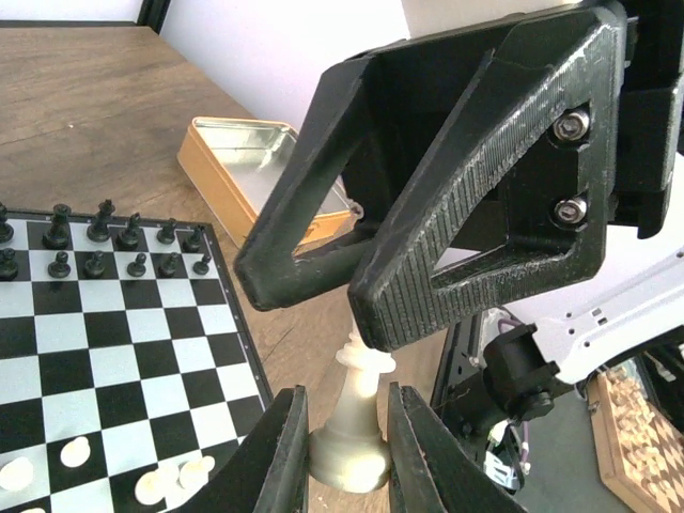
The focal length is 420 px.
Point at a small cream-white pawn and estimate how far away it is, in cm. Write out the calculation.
Location: (196, 470)
Edge pixels: (180, 480), (213, 468)
Apparent size = √((213 − 180)² + (480 − 468)²) = 35 px
Real size ≈ 2.4 cm
Distance from the camera = focal length × real size ÷ apparent size = 420 × 2.4 ÷ 35 = 28.8 cm
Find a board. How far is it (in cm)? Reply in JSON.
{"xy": [141, 366], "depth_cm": 33.1}
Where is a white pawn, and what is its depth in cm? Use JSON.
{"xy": [347, 449], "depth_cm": 8.2}
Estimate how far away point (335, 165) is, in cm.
11.0
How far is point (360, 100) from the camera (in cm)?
11.7
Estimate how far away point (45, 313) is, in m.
0.314
